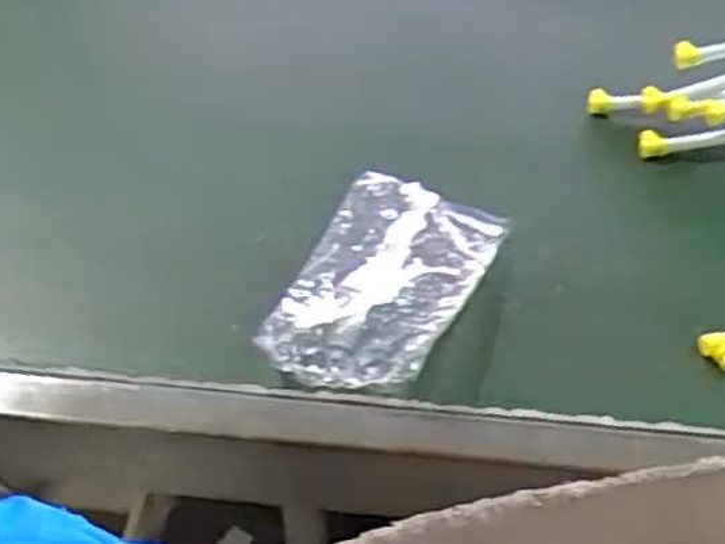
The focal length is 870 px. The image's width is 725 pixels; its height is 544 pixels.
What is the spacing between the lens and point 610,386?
0.801 m

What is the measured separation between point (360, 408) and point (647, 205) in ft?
1.548

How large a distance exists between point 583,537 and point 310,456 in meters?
0.242

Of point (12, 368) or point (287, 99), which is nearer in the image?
point (12, 368)

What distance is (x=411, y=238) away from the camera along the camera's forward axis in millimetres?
870

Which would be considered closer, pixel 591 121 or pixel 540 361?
pixel 540 361

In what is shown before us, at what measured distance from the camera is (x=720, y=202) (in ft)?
3.327

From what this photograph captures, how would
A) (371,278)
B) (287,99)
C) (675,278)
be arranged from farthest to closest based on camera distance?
(287,99) → (675,278) → (371,278)

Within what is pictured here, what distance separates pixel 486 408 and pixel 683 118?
51.0 cm

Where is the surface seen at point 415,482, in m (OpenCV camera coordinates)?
(0.047, 0.185, 0.764)

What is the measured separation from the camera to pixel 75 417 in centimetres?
75.2

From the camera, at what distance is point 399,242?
869 millimetres

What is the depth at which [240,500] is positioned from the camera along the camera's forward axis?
831 millimetres

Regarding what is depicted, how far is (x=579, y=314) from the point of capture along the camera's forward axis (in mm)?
883

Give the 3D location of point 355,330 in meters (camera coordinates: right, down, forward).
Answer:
(-0.007, 0.053, 0.791)

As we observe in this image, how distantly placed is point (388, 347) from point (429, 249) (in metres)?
0.127

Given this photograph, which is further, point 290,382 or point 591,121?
point 591,121

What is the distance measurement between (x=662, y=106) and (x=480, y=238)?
13.59 inches

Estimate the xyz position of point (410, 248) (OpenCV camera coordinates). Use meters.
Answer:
(0.048, -0.024, 0.867)

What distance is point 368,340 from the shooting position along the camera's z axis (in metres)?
0.795

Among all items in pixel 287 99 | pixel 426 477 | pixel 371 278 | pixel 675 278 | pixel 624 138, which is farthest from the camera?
pixel 287 99

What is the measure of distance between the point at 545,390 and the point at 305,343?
0.738 feet

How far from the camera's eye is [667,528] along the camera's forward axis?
636 mm
